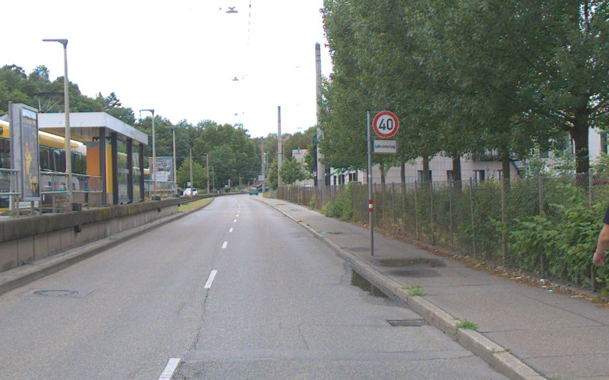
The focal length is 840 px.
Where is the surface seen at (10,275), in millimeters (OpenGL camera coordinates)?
(-5017, -1389, -14197)

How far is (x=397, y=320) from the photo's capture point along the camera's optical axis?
35.6ft

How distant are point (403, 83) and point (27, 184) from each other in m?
7.90

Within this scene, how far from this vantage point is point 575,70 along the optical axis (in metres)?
14.1

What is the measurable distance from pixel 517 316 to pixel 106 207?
59.2 ft

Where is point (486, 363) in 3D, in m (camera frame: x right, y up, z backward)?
(1.71, -1.55, -7.99)

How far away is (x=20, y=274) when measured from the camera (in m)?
14.3

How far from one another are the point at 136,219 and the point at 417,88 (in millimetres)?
17082

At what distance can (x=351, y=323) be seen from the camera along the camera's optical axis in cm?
1058

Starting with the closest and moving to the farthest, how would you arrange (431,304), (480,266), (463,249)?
(431,304) < (480,266) < (463,249)

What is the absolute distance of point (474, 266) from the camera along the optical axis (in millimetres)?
16465

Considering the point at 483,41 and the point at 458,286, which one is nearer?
the point at 458,286

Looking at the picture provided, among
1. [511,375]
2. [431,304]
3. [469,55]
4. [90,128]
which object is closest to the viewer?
[511,375]

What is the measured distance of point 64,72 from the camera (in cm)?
2092

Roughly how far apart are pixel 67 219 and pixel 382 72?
7918mm

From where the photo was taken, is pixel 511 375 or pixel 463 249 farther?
pixel 463 249

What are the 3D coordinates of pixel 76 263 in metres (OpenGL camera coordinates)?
(-4.92, -1.52, -18.02)

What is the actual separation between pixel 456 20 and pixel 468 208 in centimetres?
473

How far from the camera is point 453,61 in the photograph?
14.8 metres

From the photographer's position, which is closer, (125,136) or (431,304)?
(431,304)

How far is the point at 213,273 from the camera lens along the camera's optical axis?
16.4 meters

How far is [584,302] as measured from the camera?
35.5ft

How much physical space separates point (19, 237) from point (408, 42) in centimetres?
858
